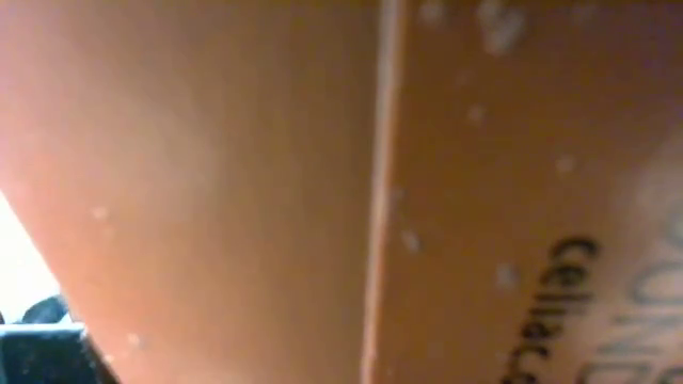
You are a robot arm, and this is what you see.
Depth to pixel (257, 313), please. Measure in meters. 0.048 m.
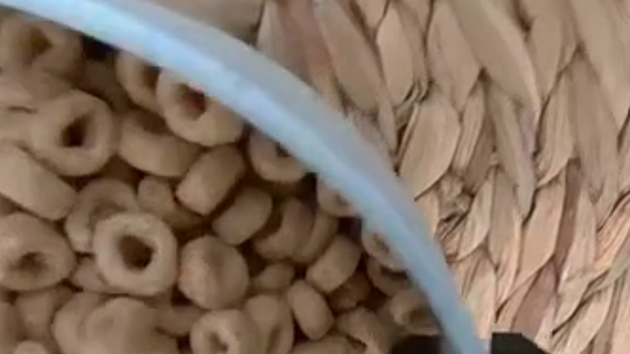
Depth to pixel (82, 277), please. Measure in meters. 0.128 m.
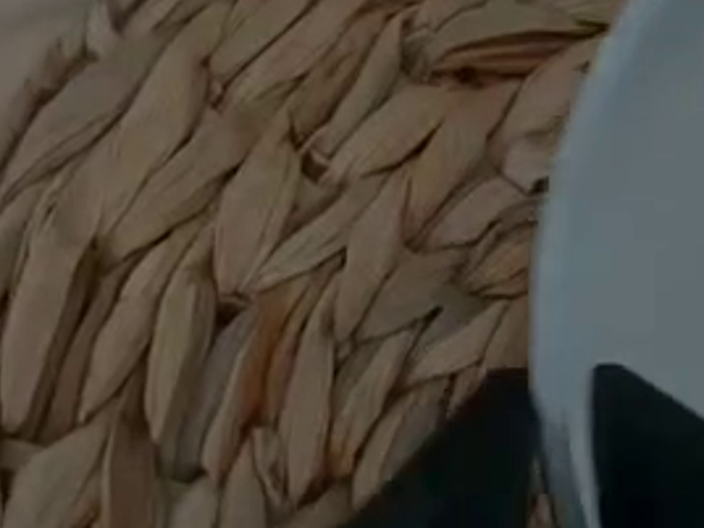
Depth to pixel (432, 82), please. Measure in meters. 0.171 m.
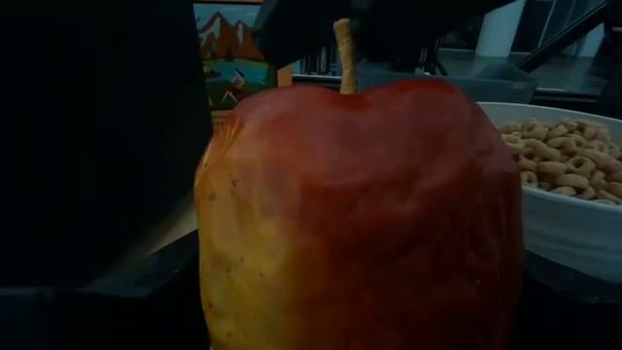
Depth to pixel (166, 241), please. Measure in meters. 0.209 m.
